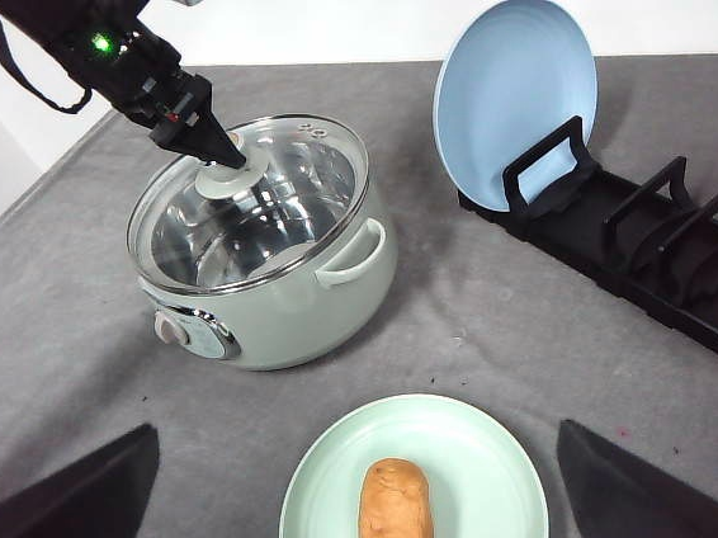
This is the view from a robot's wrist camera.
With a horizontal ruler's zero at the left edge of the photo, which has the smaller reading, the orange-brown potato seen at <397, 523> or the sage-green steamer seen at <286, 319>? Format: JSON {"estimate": "the sage-green steamer"}
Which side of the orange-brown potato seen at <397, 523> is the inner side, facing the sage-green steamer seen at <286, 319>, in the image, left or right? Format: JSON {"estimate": "left"}
